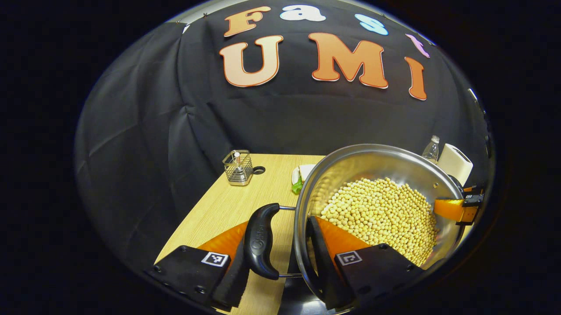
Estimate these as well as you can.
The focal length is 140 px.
So how far away from us is pixel [246, 91] in this picture? Roughly is fine.
53 centimeters
Could you estimate how far pixel [349, 82] is from the camera? Roughly is fine.
41 centimeters
Which is farther from the spot the photo was taken from, pixel [195, 146] or pixel [209, 212]?
pixel [195, 146]
What's the distance from my viewpoint to pixel [189, 90]? Roughly is fine.
54 centimeters
